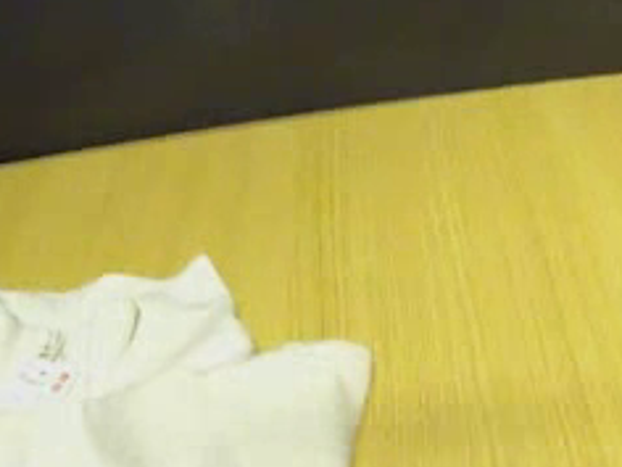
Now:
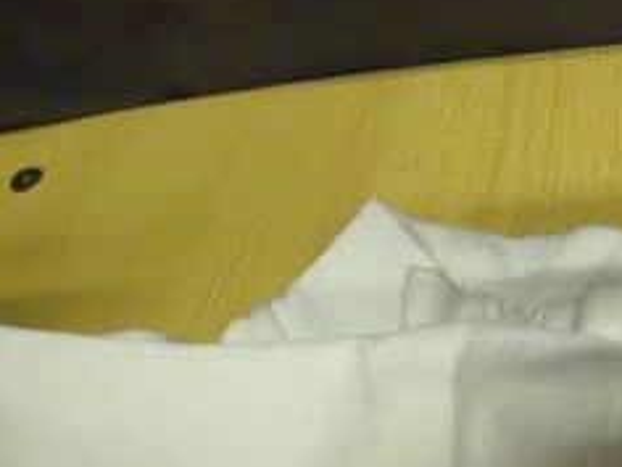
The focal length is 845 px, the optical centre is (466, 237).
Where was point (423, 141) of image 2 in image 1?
[52, 212]
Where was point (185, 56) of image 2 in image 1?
out of view
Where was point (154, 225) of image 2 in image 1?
out of view
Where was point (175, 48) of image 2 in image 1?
out of view
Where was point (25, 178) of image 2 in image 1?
out of view
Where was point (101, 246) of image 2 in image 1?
out of view
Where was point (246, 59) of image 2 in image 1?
out of view
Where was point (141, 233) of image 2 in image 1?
out of view
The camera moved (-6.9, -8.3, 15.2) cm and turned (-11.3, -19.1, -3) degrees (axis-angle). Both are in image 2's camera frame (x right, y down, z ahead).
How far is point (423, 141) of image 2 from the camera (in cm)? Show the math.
Match in image 1: (52, 212)
Lens distortion: too large to triangulate
Depth ≈ 39.2 cm
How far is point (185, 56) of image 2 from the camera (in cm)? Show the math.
Match in image 1: out of view, so can't triangulate
Depth ≈ 40.6 cm
